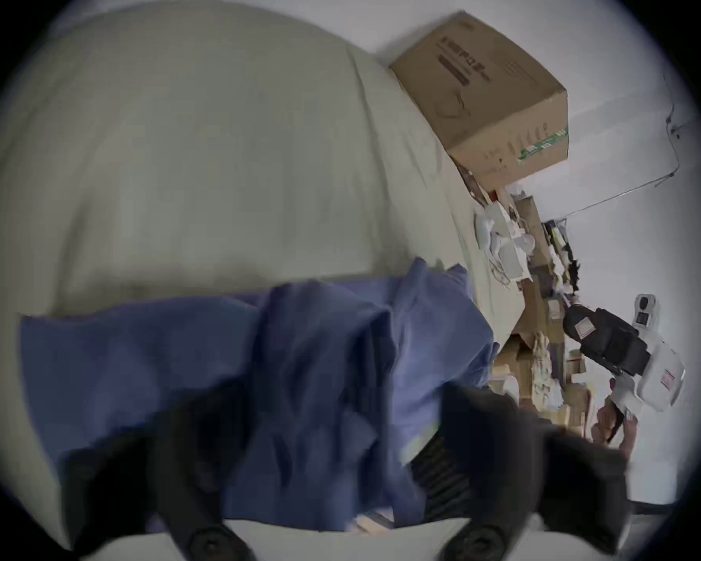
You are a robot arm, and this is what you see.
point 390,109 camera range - 40.8 cm
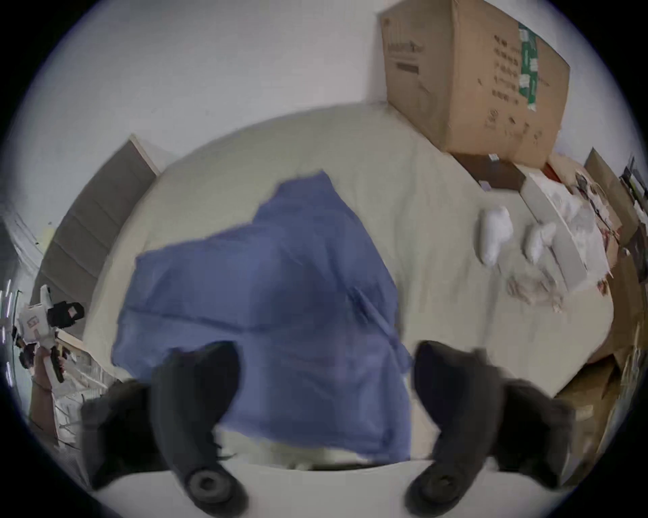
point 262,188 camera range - 43.2 cm
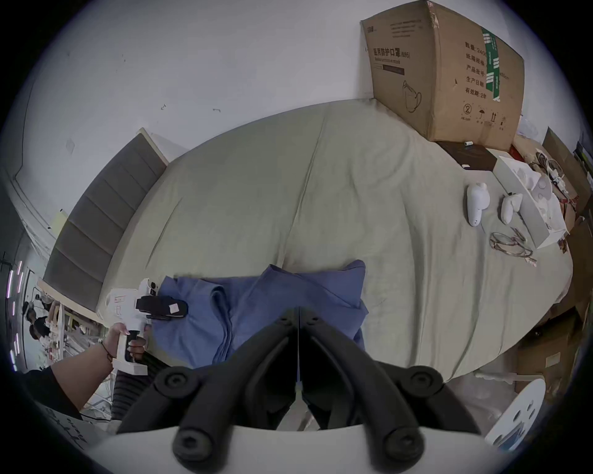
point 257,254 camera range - 33.1 cm
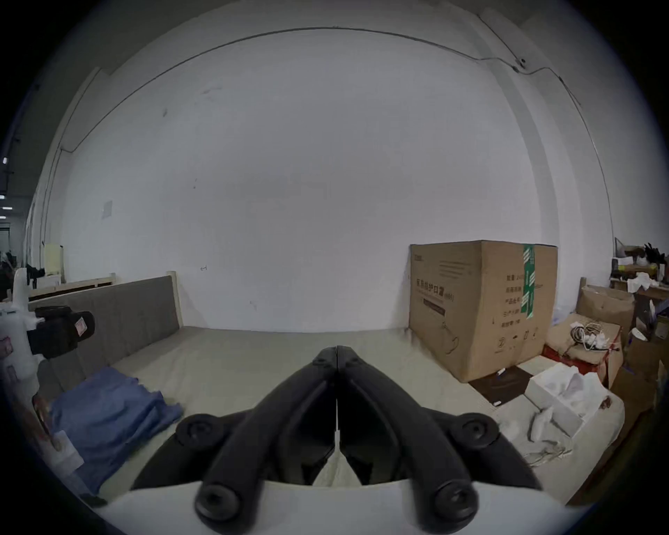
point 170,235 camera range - 103.9 cm
